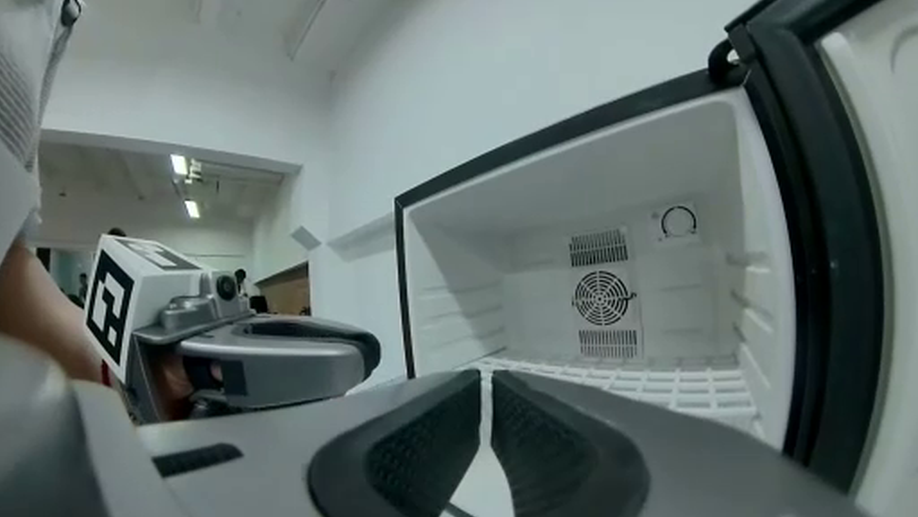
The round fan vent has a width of 8.4cm.
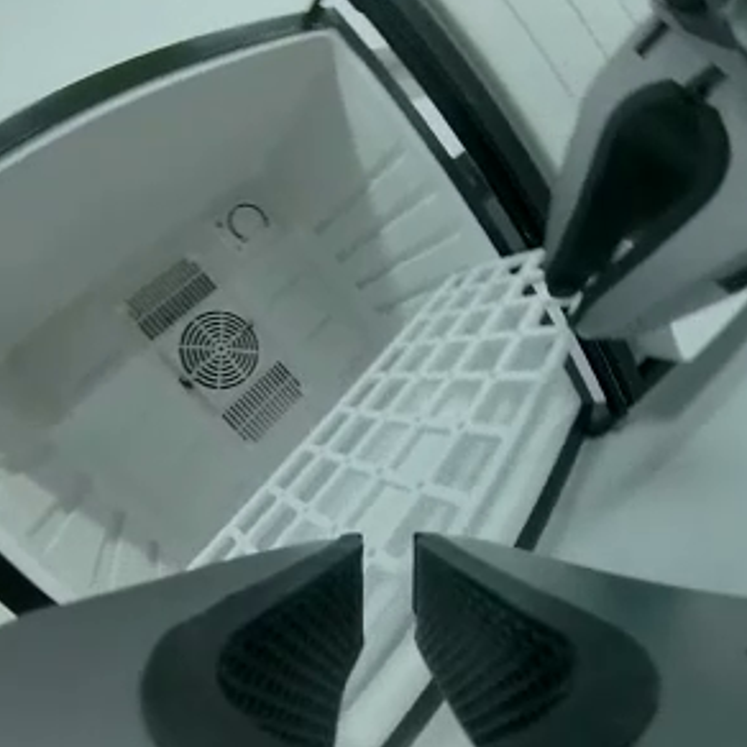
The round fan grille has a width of 7.9cm.
